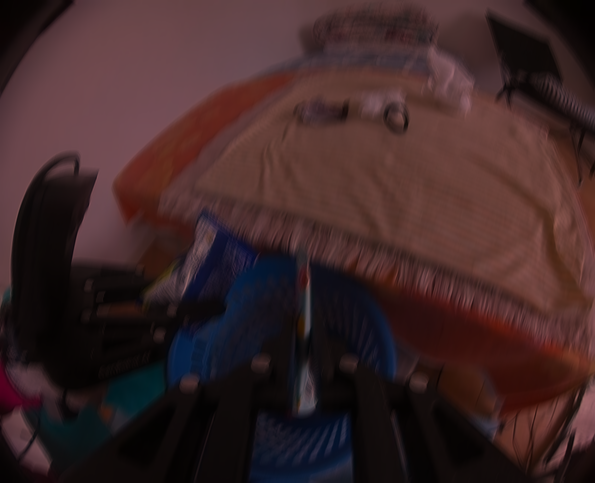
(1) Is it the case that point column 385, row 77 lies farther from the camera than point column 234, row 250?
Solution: yes
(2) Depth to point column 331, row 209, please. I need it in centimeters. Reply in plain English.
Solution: Point column 331, row 209 sits about 20.9 cm away.
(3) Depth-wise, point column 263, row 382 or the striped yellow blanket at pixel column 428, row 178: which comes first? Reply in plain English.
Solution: point column 263, row 382
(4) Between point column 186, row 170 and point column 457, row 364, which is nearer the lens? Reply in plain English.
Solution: It's point column 457, row 364.
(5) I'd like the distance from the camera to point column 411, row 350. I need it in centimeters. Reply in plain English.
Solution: Close to 28.5 cm.
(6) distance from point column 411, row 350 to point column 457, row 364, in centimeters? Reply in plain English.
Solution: Straight line: 7.7 cm.
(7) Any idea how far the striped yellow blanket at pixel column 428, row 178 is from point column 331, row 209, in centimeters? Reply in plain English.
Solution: About 11.0 cm.
